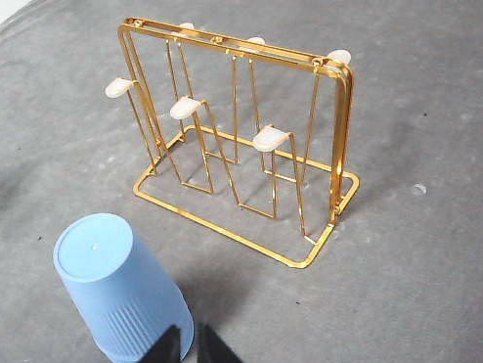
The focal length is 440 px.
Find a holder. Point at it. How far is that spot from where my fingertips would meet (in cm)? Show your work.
Where the fingertips would meet: pixel (190, 339), depth ≈ 12.3 cm
Holder: pixel (269, 140), depth ≈ 32.6 cm
Forward = object depth − fingertip depth = 32.6 − 12.3 = 20.3 cm
Right of the fingertips ≈ 6.0 cm
Down from the fingertips ≈ -9.8 cm
Distance = √(forward² + right² + down²) = √(20.3² + 6.0² + (-9.8)²) = 23.3 cm
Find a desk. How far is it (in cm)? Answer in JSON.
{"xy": [414, 324], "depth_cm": 36.3}
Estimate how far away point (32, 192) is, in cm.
56.2
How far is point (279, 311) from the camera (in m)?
0.396
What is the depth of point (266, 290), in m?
0.411
